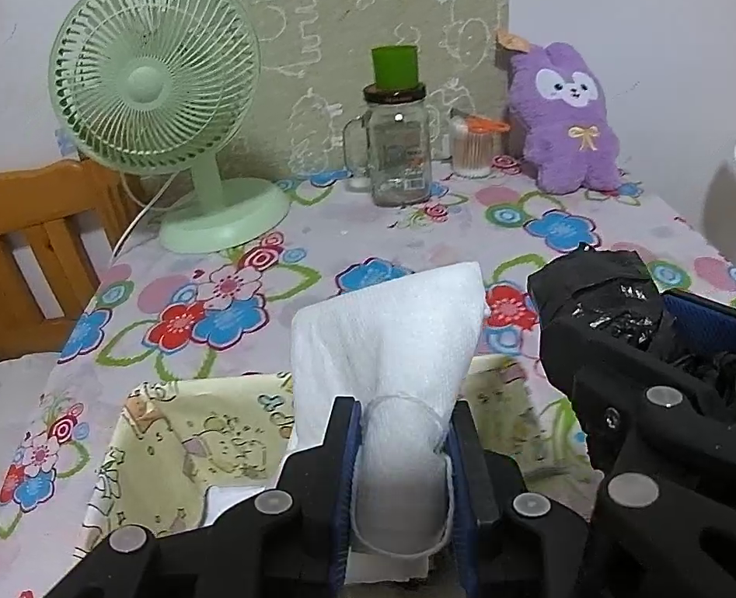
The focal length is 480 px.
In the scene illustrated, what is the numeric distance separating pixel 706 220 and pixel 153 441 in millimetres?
1009

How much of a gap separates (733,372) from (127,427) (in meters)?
0.243

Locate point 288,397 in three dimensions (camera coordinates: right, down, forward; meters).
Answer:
(-0.039, 0.048, 0.227)

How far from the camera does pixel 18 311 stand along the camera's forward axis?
733mm

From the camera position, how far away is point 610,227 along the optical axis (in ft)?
1.622

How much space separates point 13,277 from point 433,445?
0.893 metres

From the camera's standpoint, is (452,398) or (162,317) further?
(162,317)

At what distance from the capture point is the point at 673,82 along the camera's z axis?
62.2 centimetres

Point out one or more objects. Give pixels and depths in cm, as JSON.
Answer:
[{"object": "white foam bag", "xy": [392, 360], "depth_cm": 11.3}, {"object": "worktop", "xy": [392, 244], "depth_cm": 50.5}, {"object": "yellow patterned box", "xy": [182, 446], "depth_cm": 24.6}]

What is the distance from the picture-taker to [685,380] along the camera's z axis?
7.6 centimetres

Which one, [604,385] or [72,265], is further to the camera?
[72,265]

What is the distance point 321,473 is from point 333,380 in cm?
5.0

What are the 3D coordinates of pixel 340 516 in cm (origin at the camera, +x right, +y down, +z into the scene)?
(-0.5, 3.8, 7.8)

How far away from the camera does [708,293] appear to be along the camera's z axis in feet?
1.254

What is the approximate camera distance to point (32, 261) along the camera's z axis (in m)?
0.696

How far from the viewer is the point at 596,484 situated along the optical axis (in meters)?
0.258

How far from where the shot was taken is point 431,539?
9.4 cm
